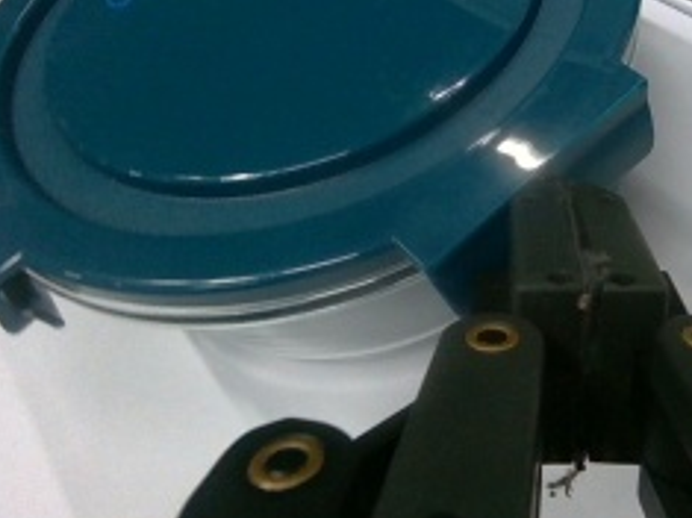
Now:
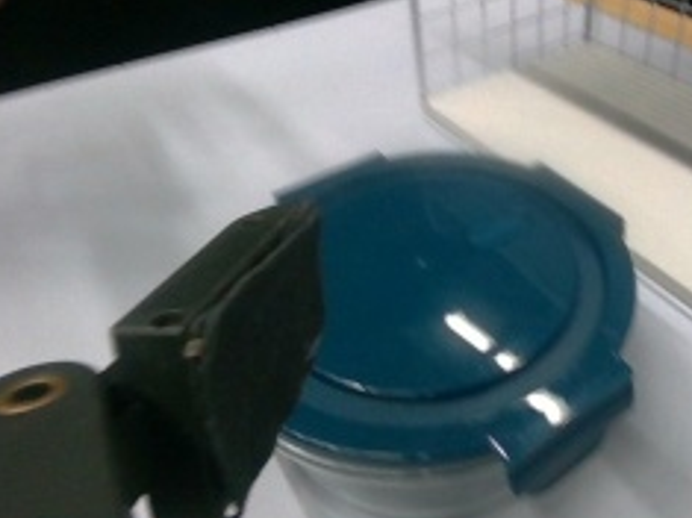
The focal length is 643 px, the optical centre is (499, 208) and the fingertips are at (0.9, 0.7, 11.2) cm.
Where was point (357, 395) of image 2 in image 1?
[182, 195]
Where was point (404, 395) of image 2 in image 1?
[257, 180]
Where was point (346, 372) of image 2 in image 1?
[161, 163]
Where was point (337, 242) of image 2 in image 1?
out of view
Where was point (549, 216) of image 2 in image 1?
out of view
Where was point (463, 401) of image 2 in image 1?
[360, 173]
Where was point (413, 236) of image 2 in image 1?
out of view
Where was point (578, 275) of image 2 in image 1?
out of view
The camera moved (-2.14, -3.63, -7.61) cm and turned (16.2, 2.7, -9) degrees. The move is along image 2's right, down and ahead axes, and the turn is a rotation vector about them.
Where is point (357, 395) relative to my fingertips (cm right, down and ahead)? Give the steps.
Match in image 1: (182, 195)
Lens distortion: small
With the camera's turn undone = (182, 195) rotated by (-16.2, -2.7, 9) degrees = (127, 326)
Parallax in x = 127 - 357 = -230 px
Pixels from centre = 127 - 499 = -372 px
Depth = (focal length * move right - pixels from centre * move ahead) / parallax = (643 * (-2.14) - (-372) * (-7.61)) / (-230) = (-1376.02 - 2830.92) / (-230) = -4206.94 / (-230) = 18.3 cm
Right of the camera = (x - centre x) * depth / focal length = (357 - 499) * 18.3 / 643 = -4.0 cm
Down from the camera = (y - centre y) * depth / focal length = (395 - 208) * 18.3 / 643 = 5.3 cm
Offset = (right, down, depth) - fingertips = (-4.0, 5.3, 18.3) - (0.9, 0.7, 11.2) = (-4.9, 4.6, 7.1) cm
Between the fingers? no
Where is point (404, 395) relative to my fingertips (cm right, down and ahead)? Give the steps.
Match in image 1: (257, 180)
Lens distortion: small
With the camera's turn undone = (257, 180) rotated by (-16.2, -2.7, 9) degrees = (210, 323)
Parallax in x = 210 - 404 = -194 px
Pixels from centre = 210 - 499 = -289 px
Depth = (focal length * move right - pixels from centre * move ahead) / parallax = (643 * (-2.14) - (-289) * (-7.61)) / (-194) = (-1376.02 - 2199.29) / (-194) = -3575.31 / (-194) = 18.4 cm
Right of the camera = (x - centre x) * depth / focal length = (404 - 499) * 18.4 / 643 = -2.7 cm
Down from the camera = (y - centre y) * depth / focal length = (395 - 208) * 18.4 / 643 = 5.4 cm
Offset = (right, down, depth) - fingertips = (-2.7, 5.4, 18.4) - (0.9, 0.7, 11.2) = (-3.6, 4.7, 7.2) cm
Between the fingers? no
